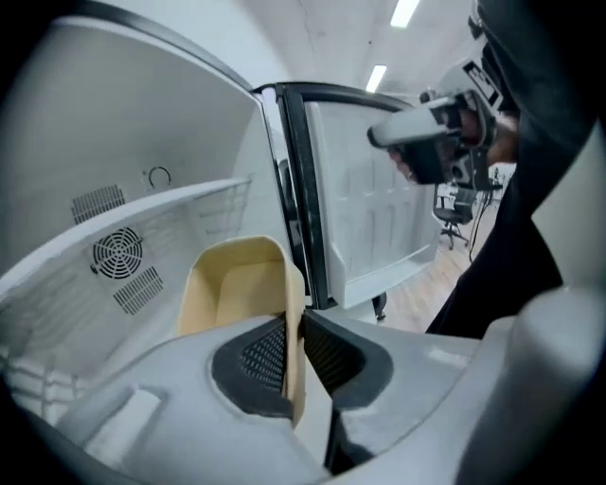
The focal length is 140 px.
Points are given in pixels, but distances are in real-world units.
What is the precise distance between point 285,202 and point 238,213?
0.309 feet

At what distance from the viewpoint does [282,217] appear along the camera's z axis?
240 millimetres

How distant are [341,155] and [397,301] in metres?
1.399

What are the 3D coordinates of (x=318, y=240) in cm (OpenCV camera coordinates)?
(3.0, -0.1, 25.2)

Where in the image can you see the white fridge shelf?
(153, 202)

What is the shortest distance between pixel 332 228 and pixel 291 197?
0.294ft

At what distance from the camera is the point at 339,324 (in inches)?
3.24

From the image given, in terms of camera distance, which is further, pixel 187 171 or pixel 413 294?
pixel 413 294

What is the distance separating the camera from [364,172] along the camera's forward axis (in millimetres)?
243

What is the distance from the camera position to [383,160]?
24.3cm

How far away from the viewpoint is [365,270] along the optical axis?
1.117 feet

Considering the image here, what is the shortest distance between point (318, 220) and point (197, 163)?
0.822 feet

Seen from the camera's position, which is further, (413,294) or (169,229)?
(413,294)

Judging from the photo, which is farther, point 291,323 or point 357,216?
point 357,216

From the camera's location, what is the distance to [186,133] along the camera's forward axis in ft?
0.568

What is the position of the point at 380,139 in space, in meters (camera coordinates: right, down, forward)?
(0.078, -0.101, 0.115)

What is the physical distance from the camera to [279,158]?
0.201m

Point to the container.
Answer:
(238, 289)

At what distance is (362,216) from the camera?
0.277m
